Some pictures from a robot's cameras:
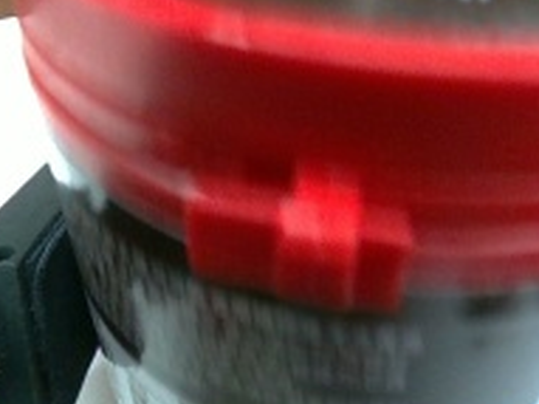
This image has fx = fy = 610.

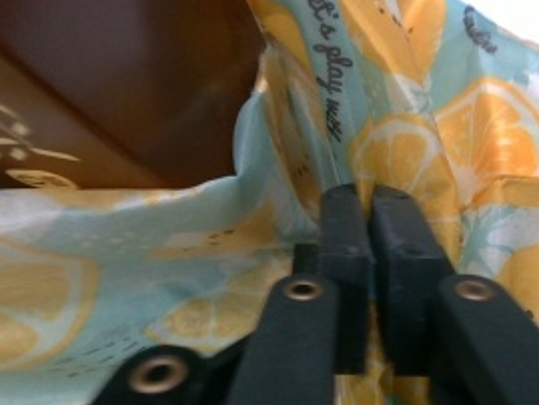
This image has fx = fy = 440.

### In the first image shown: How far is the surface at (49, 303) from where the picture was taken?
3.1 inches from the camera.

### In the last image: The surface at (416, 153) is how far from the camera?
It's about 3.6 inches away.

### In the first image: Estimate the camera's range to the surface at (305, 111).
1.8 inches, roughly.

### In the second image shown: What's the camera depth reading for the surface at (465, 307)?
About 2.3 inches.

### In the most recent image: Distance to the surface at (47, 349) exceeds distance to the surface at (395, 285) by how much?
Something like 2.0 inches.

